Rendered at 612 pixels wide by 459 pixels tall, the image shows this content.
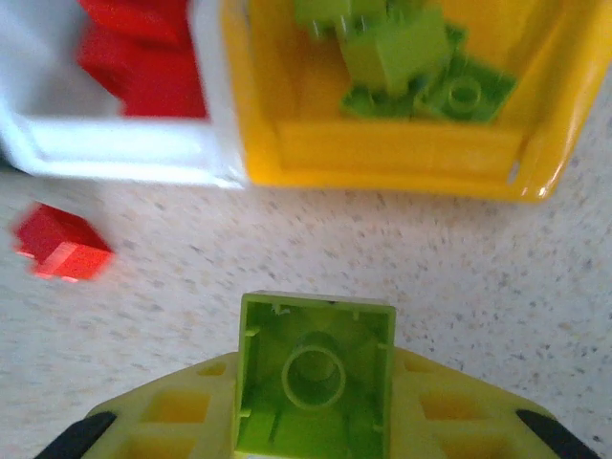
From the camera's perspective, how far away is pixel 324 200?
0.18m

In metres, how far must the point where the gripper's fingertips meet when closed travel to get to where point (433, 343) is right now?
0.09

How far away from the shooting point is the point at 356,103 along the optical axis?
177mm

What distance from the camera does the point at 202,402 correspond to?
70 mm

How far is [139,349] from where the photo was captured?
185 millimetres

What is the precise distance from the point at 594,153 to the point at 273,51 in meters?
0.15

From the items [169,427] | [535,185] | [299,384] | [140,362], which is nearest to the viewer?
[169,427]

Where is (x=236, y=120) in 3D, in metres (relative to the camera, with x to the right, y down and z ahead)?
(-0.027, -0.043, 0.144)

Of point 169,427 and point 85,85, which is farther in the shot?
point 85,85

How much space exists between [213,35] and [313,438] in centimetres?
12.5

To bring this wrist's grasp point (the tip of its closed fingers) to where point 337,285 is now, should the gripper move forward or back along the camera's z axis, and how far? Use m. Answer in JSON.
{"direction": "forward", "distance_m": 0.081}

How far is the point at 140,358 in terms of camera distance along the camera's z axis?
0.18 metres

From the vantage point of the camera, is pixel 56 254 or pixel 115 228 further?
pixel 115 228

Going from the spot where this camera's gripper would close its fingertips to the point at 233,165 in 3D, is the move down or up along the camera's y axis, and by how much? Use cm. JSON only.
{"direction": "up", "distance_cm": 6.3}

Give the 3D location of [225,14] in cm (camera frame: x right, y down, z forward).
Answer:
(-2.7, -7.2, 12.3)

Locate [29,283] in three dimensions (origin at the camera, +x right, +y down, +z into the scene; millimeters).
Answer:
(-154, 28, 206)

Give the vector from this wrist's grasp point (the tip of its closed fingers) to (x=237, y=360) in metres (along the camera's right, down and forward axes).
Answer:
(-0.017, -0.006, -0.009)

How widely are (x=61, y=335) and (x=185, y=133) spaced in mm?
129

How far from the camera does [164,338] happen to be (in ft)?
0.60

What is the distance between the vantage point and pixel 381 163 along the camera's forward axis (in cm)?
14.5

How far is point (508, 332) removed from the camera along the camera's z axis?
156mm

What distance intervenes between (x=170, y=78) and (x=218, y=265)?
3.64 inches

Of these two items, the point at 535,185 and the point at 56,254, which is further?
the point at 56,254

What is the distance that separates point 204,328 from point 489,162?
144mm

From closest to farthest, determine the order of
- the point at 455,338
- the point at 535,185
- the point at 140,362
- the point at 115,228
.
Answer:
the point at 535,185 → the point at 455,338 → the point at 140,362 → the point at 115,228

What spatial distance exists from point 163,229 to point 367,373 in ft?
0.49

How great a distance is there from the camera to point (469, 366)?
0.16 meters
